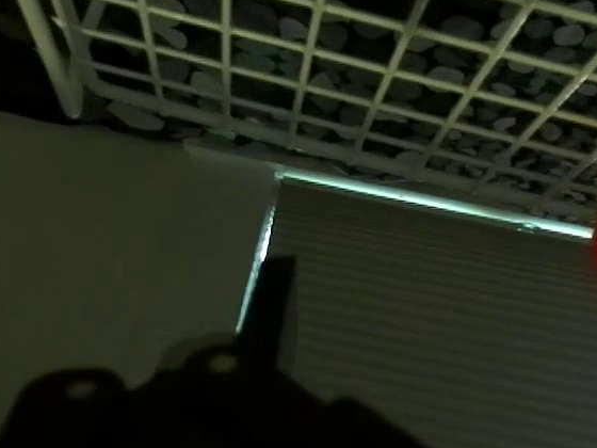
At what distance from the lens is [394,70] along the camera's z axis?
24.5cm

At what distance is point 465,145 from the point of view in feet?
0.951

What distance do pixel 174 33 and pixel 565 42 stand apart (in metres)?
0.125

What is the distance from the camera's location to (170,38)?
26.4 cm

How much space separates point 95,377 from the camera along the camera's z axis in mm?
113

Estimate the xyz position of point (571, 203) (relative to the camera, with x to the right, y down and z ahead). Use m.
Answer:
(0.113, -0.009, 0.317)

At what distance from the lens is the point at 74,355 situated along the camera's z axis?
3.606ft

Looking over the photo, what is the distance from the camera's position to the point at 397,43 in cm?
22.9

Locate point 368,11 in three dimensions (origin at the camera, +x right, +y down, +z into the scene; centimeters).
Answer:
(2.0, -6.0, 21.9)

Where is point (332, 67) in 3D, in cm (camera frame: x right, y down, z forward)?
(1.1, -5.2, 26.0)

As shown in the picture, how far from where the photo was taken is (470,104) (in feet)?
0.863

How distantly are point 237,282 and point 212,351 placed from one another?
0.994 meters

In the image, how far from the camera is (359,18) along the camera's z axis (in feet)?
0.719

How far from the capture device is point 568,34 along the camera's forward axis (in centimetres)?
20.8
